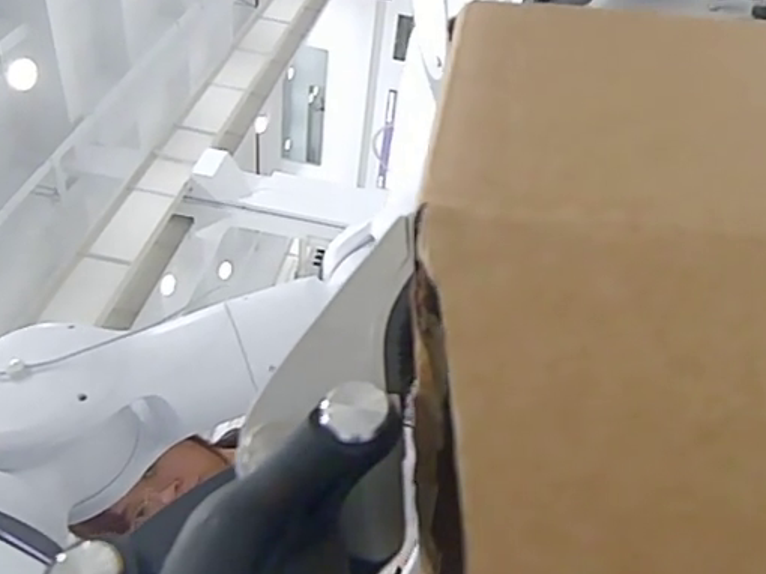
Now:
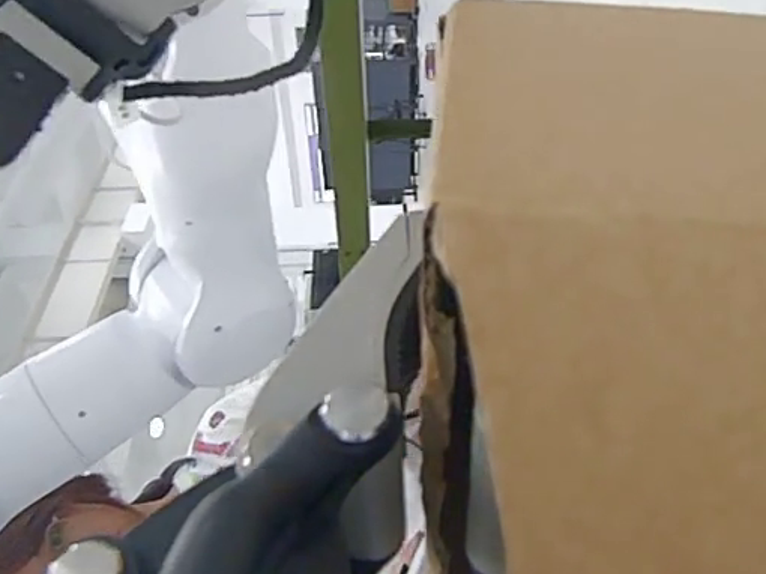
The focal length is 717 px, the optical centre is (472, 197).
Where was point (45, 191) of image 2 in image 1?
[130, 117]
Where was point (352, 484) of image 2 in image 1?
on the gripper
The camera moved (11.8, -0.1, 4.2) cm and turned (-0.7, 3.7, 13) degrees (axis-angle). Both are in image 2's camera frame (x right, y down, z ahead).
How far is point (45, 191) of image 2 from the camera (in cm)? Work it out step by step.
Same point in image 1: (130, 117)
Lens distortion: too large to triangulate
Estimated depth ≈ 546.1 cm
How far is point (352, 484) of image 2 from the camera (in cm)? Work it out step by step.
Same point in image 1: it moves with the camera, so can't triangulate
Estimated depth ≈ 8.1 cm
